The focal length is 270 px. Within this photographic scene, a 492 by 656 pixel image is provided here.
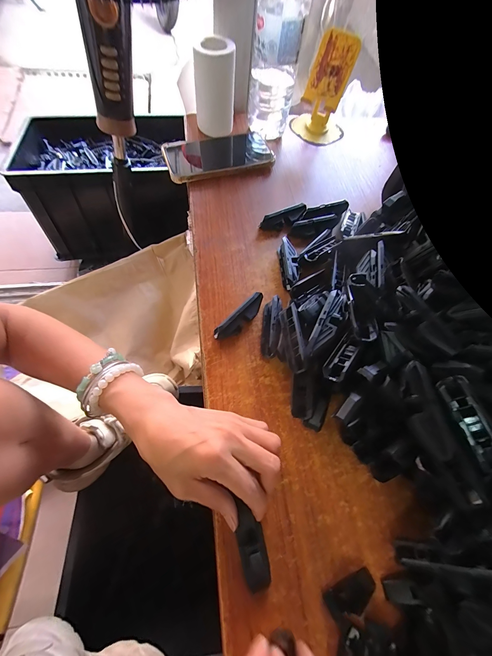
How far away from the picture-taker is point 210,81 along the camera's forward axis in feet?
1.353

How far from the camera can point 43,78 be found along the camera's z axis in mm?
1685

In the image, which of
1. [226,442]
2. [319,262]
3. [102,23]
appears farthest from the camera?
[102,23]

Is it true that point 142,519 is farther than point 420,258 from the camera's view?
Yes

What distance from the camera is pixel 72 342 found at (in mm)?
267

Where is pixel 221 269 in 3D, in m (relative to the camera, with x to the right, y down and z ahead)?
(-0.032, -0.075, 0.345)

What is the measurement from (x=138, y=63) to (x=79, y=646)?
2.371m

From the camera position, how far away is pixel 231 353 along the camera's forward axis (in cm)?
29.6

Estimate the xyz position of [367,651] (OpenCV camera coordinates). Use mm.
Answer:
(89, 237, 197)

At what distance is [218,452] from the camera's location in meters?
0.196

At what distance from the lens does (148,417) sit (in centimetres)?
22.4

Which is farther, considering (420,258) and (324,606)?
(420,258)

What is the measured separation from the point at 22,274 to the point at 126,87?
84.8cm

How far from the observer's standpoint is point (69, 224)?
93.0 cm

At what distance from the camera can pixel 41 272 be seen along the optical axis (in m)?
1.014

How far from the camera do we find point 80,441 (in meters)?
0.356

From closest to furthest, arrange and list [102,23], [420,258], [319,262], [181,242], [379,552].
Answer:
[379,552], [420,258], [319,262], [102,23], [181,242]

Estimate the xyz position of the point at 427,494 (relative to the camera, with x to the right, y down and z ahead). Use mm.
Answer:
(152, 139, 224)

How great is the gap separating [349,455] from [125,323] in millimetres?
802

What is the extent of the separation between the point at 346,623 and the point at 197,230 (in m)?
0.419

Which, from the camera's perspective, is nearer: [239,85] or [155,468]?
[155,468]

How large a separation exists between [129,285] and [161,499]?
0.622m

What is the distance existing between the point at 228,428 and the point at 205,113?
0.506 meters
